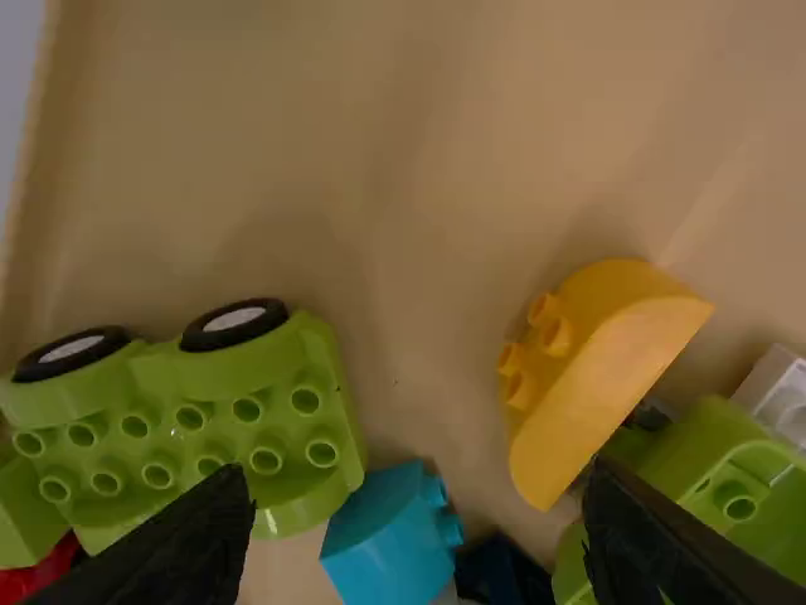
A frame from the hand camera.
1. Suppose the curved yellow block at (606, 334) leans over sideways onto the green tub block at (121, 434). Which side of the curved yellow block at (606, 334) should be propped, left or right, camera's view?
left
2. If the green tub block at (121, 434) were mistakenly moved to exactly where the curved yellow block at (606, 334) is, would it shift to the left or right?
right
